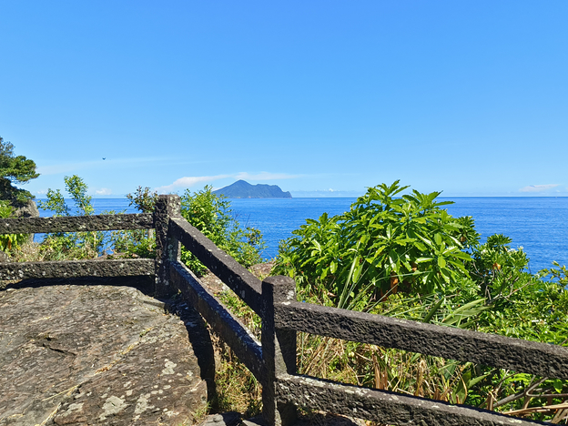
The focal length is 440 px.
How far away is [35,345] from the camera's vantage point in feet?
15.4

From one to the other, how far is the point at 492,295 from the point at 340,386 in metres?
3.12

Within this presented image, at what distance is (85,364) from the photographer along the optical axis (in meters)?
4.25

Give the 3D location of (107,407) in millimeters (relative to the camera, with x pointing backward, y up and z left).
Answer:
(-3570, -1551, 1400)

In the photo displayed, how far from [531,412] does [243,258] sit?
5.24 meters

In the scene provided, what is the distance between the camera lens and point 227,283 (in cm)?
382

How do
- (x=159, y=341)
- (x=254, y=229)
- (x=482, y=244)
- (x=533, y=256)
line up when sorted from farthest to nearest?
(x=533, y=256) → (x=254, y=229) → (x=482, y=244) → (x=159, y=341)

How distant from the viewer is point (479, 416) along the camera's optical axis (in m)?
2.41

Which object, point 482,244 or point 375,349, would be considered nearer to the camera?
point 375,349

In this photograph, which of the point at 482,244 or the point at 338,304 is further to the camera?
the point at 482,244

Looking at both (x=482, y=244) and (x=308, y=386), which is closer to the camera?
(x=308, y=386)

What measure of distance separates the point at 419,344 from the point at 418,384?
38.4 inches

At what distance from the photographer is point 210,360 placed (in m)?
4.17

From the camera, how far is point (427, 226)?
486 cm

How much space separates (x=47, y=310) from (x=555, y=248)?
31.4 m

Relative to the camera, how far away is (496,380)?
3.54 m

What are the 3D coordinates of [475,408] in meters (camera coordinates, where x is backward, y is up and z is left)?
(-2.54, -1.14, -1.12)

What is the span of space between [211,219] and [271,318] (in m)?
4.66

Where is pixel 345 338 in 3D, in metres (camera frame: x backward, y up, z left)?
(-2.68, -0.76, -0.37)

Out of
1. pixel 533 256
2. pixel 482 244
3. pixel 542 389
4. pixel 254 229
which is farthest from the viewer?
pixel 533 256

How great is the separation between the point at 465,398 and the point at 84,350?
11.7 ft

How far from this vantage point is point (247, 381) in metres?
3.84

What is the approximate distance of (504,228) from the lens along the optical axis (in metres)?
50.0
